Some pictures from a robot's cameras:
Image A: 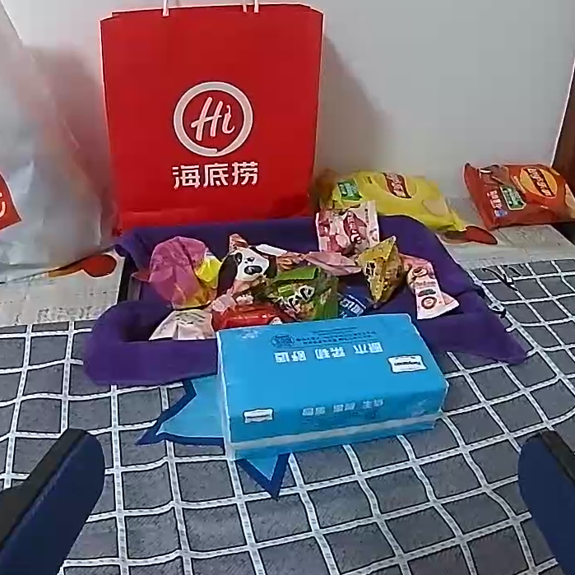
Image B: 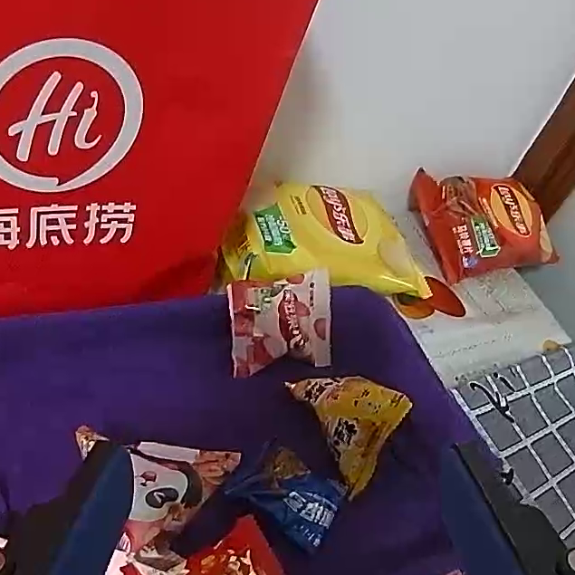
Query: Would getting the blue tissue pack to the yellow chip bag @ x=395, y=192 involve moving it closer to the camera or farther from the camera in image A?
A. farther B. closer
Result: A.
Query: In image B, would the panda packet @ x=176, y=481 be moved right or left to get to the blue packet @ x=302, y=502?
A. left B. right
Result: B.
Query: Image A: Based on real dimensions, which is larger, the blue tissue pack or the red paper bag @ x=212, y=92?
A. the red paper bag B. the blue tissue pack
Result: A.
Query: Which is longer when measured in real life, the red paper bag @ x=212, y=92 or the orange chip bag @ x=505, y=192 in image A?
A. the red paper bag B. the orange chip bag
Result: A.
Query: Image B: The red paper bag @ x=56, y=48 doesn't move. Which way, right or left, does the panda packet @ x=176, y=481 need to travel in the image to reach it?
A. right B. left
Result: B.
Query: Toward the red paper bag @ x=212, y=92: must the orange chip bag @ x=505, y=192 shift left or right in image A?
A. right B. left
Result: B.
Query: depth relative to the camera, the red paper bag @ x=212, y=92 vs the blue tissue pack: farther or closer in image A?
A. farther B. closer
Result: A.
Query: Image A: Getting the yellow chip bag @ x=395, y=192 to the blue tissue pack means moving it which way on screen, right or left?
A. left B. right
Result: A.
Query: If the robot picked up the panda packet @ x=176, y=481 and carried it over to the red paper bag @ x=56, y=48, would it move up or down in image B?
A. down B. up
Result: B.
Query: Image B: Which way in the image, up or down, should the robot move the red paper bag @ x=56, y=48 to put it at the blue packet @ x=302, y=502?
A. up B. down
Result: B.
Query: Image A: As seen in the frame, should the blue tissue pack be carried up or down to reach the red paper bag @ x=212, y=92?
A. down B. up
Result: B.
